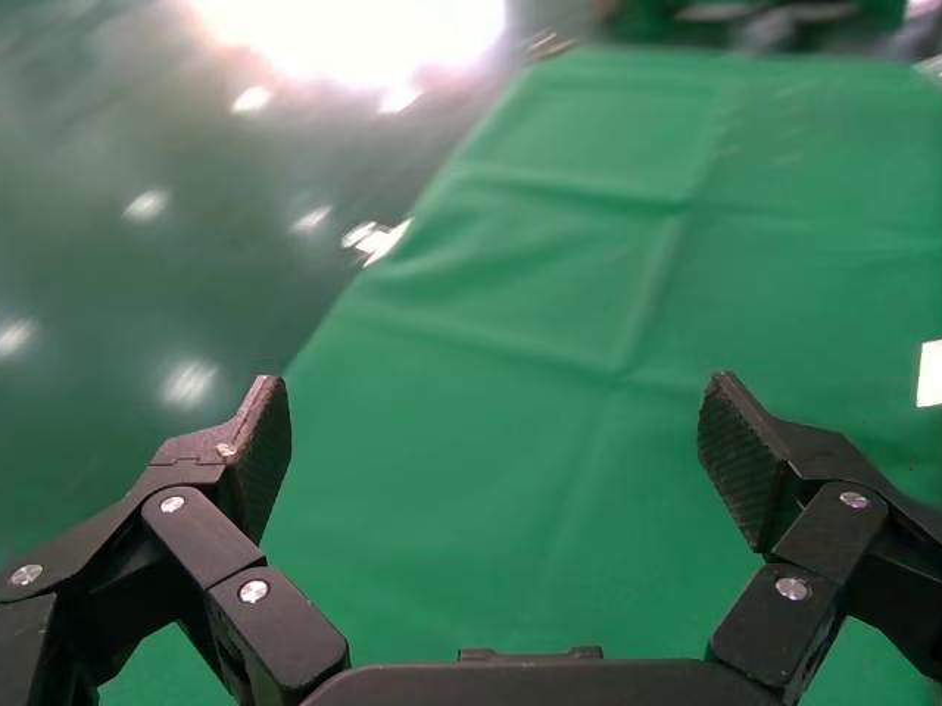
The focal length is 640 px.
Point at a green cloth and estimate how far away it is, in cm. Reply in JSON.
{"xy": [686, 221], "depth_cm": 70.8}
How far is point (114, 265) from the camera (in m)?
0.760
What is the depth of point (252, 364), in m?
0.651
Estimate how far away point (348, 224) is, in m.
0.765
